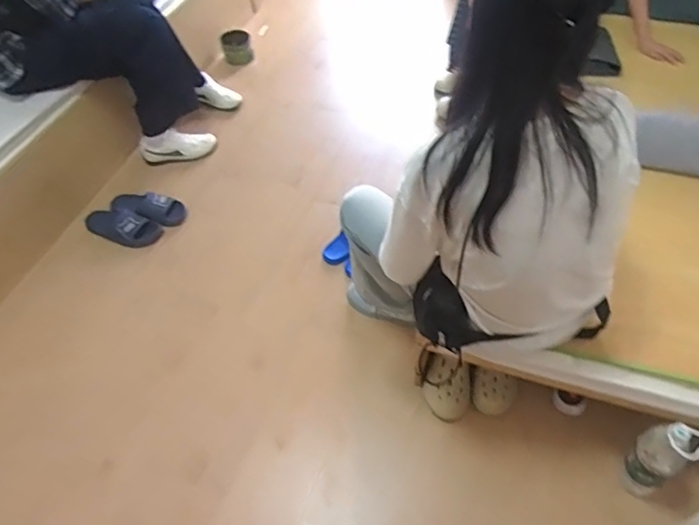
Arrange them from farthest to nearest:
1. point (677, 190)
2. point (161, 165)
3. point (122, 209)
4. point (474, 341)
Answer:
point (161, 165), point (122, 209), point (677, 190), point (474, 341)

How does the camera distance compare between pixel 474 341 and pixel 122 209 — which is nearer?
pixel 474 341

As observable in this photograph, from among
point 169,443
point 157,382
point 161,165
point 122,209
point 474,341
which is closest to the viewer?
point 474,341

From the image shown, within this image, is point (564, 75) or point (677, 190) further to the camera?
point (677, 190)

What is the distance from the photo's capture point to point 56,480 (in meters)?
1.63

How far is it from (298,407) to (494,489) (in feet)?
2.04

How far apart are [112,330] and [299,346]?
708 mm

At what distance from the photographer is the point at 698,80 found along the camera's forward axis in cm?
188.6

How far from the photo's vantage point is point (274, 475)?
1521 mm

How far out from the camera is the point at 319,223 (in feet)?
6.87

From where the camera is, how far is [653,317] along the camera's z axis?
48.67 inches

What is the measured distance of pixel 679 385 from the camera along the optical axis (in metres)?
1.10

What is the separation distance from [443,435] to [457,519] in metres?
0.23

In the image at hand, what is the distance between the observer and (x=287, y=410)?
5.309ft

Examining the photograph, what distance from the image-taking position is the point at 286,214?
215.9cm

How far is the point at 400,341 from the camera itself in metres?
1.64

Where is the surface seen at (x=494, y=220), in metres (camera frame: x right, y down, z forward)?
(0.237, -0.068, 0.818)

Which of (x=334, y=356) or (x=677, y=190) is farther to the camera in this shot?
(x=334, y=356)

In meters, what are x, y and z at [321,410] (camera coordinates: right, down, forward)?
(-0.074, 0.442, 1.592)

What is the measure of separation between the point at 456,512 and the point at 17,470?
4.136 feet

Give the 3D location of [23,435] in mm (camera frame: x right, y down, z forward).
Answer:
(-947, 513, 1738)

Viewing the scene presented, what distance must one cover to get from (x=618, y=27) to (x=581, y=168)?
66.13 inches

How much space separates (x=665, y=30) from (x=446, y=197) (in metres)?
1.99
